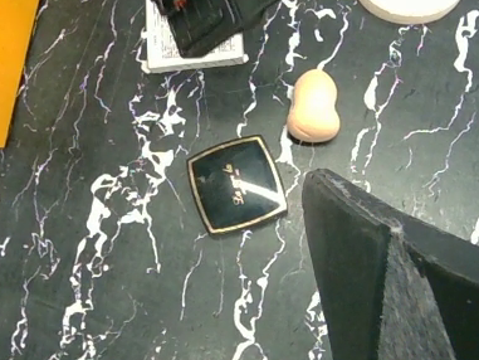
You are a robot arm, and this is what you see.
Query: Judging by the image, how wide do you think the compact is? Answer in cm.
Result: The width of the compact is 6.4 centimetres.
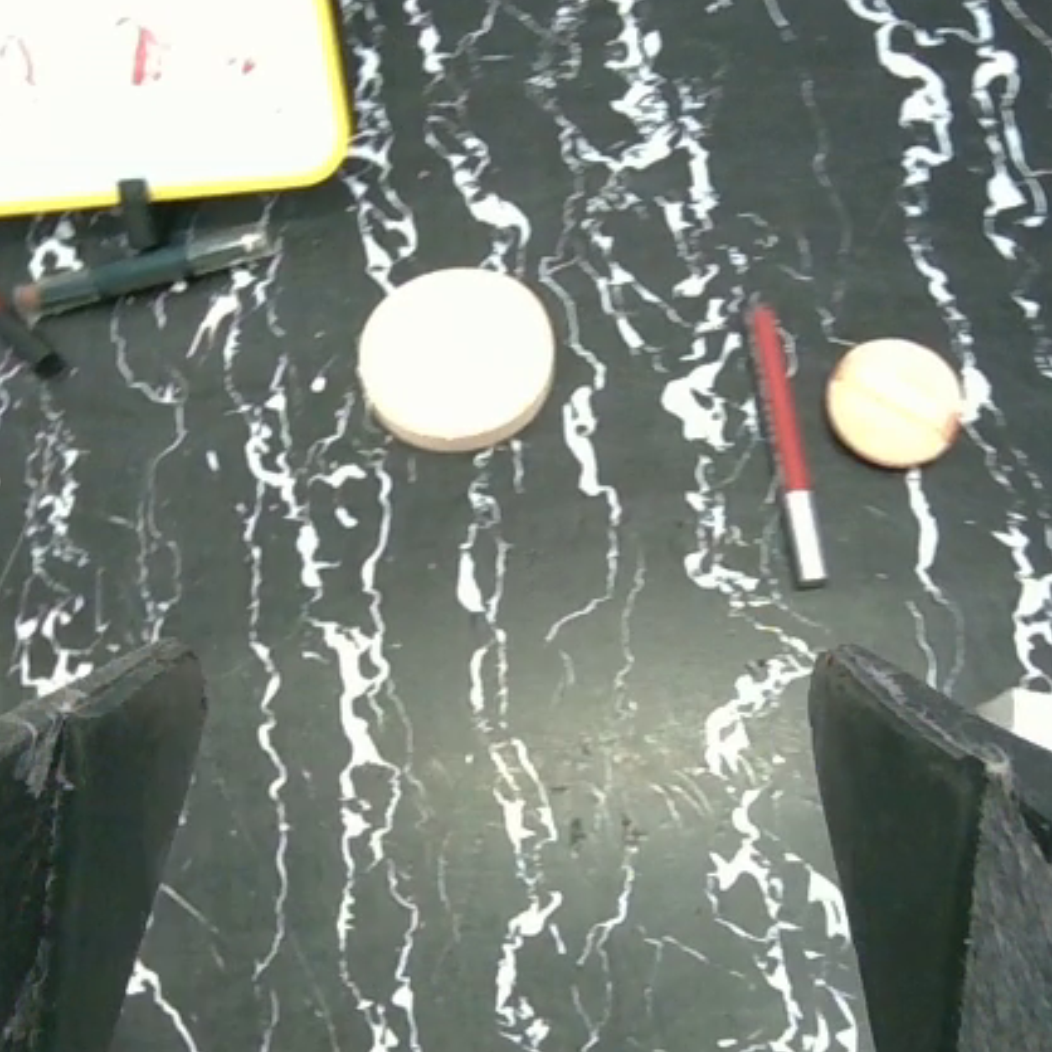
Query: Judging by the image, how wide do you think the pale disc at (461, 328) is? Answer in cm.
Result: The width of the pale disc at (461, 328) is 8.8 centimetres.
